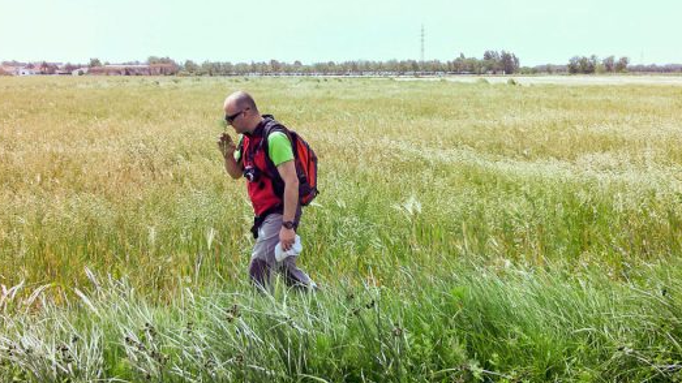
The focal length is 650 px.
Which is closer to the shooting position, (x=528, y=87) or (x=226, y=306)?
(x=226, y=306)

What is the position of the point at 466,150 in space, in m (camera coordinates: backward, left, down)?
(-11.07, -2.11, -0.69)

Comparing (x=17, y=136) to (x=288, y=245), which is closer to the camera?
(x=288, y=245)

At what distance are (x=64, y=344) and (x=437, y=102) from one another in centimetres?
2401

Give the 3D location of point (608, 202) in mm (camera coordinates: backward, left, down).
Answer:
(-5949, -2407, 102)

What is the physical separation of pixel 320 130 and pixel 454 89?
29419mm

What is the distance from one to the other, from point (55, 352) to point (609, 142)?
10.8 metres

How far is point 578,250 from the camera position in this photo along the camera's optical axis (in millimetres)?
4848

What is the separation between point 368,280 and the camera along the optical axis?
4070mm

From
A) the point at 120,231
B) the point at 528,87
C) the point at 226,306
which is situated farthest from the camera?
the point at 528,87

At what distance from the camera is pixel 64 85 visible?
177 feet

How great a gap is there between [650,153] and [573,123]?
19.0 ft

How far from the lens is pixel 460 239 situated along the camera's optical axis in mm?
4955

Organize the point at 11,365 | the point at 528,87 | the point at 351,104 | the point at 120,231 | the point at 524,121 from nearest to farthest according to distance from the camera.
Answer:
the point at 11,365 < the point at 120,231 < the point at 524,121 < the point at 351,104 < the point at 528,87

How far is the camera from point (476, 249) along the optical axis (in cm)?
456

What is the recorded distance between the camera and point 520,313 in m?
3.05

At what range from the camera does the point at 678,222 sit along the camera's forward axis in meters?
5.12

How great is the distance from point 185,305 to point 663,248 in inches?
130

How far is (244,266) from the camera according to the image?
432 cm

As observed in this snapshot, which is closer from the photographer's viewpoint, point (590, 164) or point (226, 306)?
point (226, 306)

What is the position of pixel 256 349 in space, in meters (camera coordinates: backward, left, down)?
(-2.70, 0.36, 0.66)

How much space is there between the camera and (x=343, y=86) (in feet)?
164

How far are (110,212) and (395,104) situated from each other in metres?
19.7
